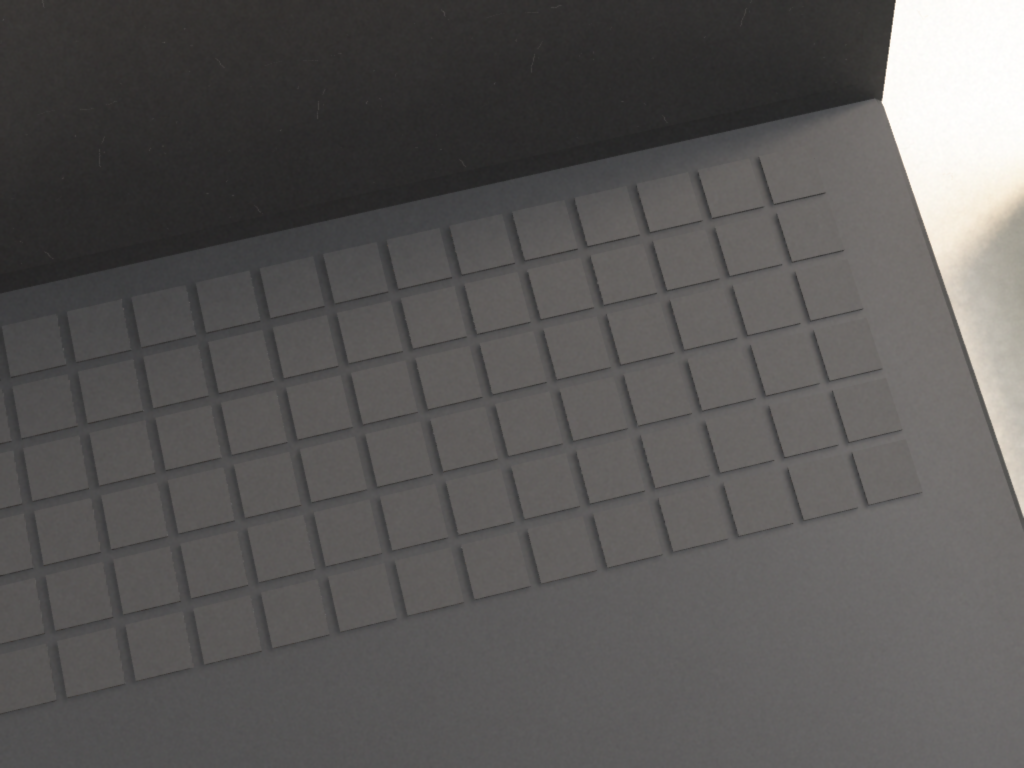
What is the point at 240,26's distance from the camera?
20.54 inches

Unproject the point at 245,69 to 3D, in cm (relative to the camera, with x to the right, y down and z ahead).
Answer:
(-7.1, -8.4, 53.5)

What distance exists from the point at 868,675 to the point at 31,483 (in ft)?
0.785

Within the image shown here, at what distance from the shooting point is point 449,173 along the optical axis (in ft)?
1.929

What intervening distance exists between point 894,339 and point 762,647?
100 millimetres

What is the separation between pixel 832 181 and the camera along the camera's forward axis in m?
0.598

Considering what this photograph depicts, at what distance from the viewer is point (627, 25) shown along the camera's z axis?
0.555m

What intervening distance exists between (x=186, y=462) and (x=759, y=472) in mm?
162

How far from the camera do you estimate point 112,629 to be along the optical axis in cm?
55.2

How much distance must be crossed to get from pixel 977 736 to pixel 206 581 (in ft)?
0.706

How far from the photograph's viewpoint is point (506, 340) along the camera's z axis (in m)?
0.580

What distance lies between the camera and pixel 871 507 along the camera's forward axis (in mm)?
565

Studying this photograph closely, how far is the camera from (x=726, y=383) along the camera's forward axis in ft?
1.890

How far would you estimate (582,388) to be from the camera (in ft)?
1.888

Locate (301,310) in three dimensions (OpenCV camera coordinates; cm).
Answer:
(-6.1, -2.1, 58.3)

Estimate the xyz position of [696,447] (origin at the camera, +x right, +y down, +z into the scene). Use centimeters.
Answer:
(5.2, 1.8, 57.0)

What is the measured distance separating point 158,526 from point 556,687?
120 mm

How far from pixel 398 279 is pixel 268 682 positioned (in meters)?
0.123
